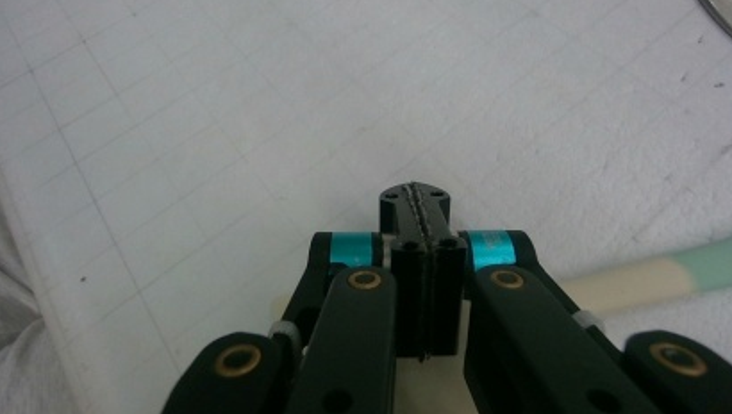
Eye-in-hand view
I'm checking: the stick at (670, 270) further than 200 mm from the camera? no
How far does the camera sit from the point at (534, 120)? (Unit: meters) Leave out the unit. 0.126
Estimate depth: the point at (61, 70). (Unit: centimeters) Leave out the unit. 15.9
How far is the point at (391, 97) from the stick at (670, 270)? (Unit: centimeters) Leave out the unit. 9.6
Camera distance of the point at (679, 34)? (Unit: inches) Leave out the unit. 5.3
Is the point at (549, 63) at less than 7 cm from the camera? no
